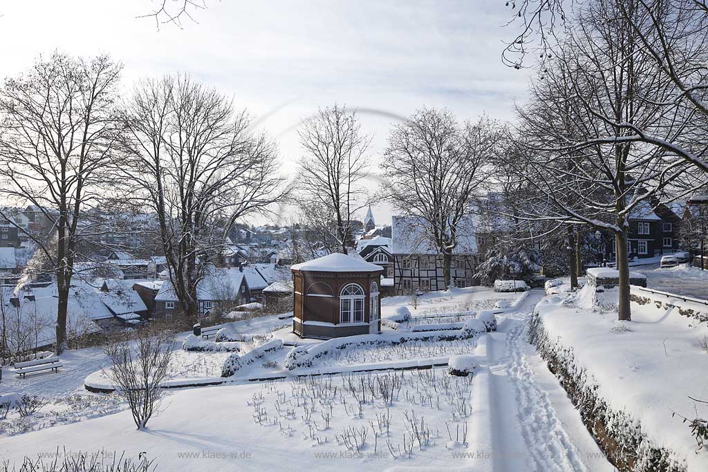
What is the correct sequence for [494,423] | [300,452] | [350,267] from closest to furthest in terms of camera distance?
1. [300,452]
2. [494,423]
3. [350,267]

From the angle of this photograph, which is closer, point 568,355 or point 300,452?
point 300,452

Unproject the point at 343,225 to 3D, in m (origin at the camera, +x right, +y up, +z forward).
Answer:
(-0.75, 0.78, 33.69)

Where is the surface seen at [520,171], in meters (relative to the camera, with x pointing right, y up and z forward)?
(4.97, 1.94, 13.34)

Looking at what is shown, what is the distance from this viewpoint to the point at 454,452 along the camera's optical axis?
253 inches

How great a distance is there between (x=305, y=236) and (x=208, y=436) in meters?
35.8

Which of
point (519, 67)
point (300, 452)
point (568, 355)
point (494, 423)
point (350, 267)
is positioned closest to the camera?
point (519, 67)

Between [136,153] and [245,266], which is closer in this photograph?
[136,153]

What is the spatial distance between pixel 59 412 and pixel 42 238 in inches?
474

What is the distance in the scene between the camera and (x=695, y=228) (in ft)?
117

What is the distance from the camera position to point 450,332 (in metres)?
18.3

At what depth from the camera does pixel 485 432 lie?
6953 millimetres

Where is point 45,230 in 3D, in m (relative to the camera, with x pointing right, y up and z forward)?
(-14.06, 0.25, 20.45)

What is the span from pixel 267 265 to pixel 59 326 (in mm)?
34673

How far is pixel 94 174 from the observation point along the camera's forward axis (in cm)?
2019

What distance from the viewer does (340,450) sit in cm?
664

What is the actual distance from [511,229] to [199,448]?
21430 mm

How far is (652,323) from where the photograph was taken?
11.9 m

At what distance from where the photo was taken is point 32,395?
13617 millimetres

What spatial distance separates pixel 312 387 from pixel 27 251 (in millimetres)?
20170

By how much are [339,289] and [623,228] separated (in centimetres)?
1096

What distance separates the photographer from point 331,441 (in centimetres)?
702

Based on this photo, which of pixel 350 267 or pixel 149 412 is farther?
pixel 350 267
